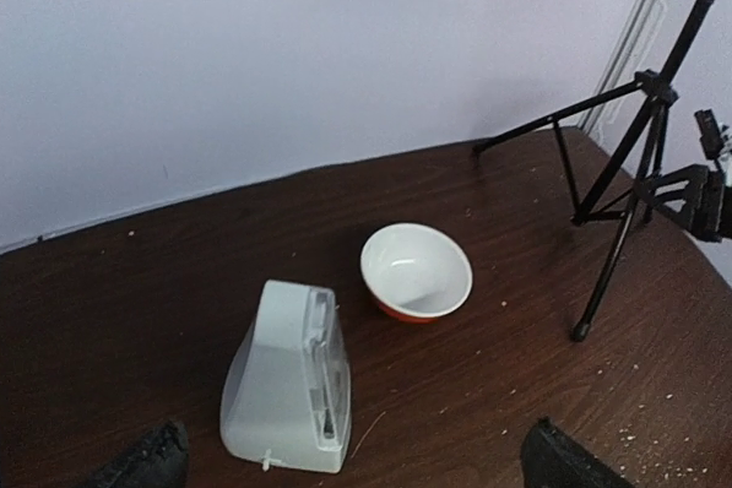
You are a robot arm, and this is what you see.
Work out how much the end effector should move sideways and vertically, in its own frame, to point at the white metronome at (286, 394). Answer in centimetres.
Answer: The gripper should go 3.9 centimeters left and 8.5 centimeters down.
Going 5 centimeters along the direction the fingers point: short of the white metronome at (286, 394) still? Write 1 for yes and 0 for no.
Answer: 1
